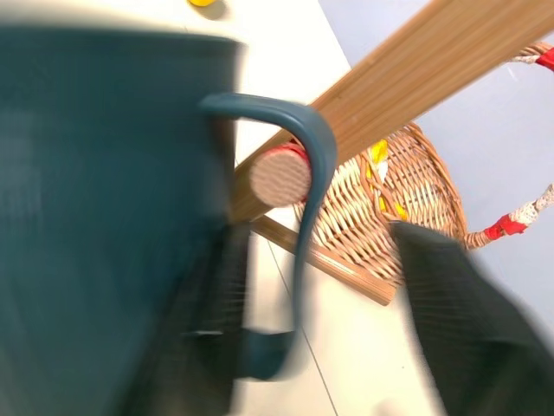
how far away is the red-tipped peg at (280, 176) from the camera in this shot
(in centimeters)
8.6 centimeters
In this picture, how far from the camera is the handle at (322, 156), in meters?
0.079 meters
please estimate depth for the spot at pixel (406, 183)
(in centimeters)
38.1 centimeters
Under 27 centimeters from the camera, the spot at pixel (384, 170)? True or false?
false
